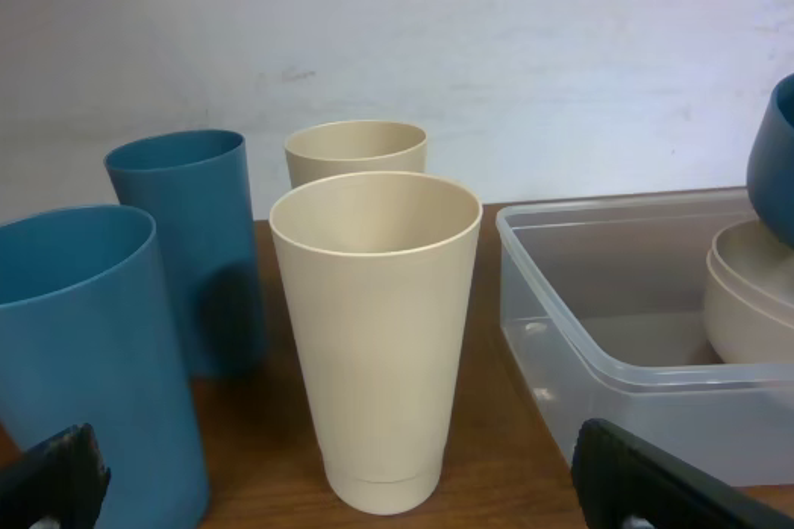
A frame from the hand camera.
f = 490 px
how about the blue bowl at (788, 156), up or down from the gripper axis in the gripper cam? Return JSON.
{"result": "up"}
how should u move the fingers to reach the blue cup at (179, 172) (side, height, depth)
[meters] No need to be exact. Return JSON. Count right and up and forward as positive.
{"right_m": -0.09, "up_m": 0.00, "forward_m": 0.21}
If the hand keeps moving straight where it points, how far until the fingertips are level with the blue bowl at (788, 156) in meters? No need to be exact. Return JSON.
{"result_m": 0.15}
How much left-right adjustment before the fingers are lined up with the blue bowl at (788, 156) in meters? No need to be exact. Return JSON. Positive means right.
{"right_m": 0.21}
